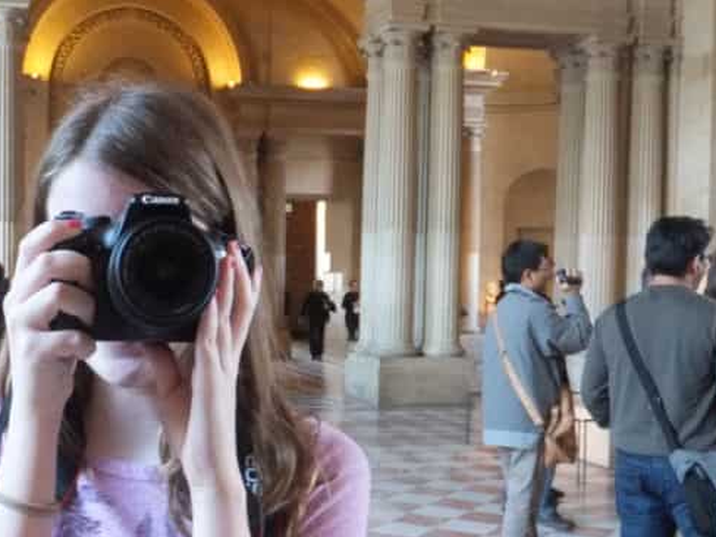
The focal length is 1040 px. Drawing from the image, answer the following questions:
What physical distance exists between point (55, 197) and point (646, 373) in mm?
3718

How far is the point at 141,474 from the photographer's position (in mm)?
1247

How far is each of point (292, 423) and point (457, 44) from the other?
49.5ft

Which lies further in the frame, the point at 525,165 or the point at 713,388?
the point at 525,165

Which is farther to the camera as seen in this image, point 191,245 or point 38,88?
point 38,88

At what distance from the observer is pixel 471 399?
15.4 m

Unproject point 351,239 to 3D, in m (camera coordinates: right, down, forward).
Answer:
(-0.23, -0.77, 28.99)

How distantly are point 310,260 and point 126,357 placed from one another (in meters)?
30.9

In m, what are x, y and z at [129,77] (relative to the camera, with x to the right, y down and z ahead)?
(-0.30, -0.25, 1.36)

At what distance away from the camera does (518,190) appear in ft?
98.5

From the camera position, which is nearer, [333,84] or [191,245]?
[191,245]

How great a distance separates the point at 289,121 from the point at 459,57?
9.55 m

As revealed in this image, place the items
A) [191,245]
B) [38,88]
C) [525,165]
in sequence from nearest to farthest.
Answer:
[191,245] → [38,88] → [525,165]

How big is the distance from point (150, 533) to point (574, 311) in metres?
5.60

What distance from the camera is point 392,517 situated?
831 cm

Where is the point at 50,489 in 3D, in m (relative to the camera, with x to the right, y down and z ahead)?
(-0.33, 0.24, 1.10)

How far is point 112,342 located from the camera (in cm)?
113

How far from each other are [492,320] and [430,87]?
10192 millimetres

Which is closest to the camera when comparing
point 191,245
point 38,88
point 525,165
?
point 191,245

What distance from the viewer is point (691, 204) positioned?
16026mm

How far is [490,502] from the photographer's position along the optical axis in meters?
9.03

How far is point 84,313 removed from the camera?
1.08 metres

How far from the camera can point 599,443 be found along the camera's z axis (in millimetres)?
10491
